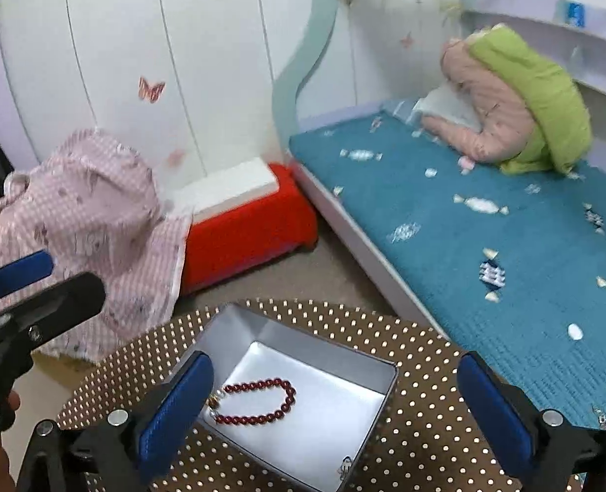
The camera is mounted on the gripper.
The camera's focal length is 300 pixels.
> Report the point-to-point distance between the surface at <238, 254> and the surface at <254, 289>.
Estimated: 0.170 m.
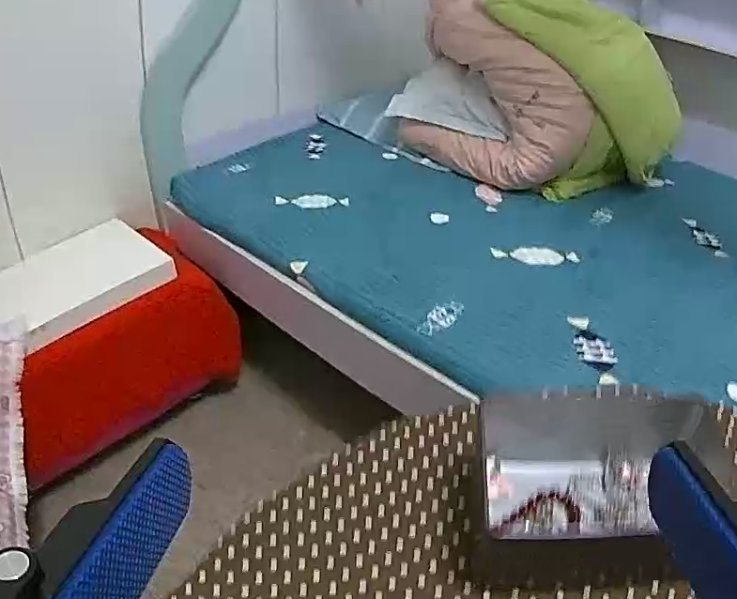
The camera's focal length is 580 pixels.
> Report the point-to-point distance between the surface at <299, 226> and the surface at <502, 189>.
Estimated: 0.493 m.
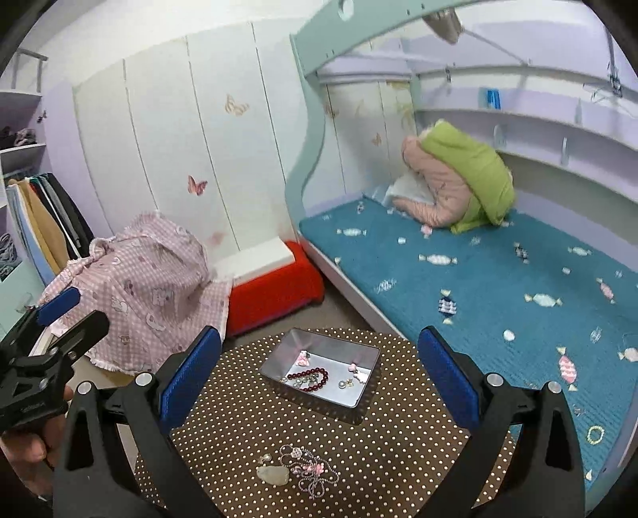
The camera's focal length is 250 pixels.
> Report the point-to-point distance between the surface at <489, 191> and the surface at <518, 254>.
Estimated: 0.339 m.
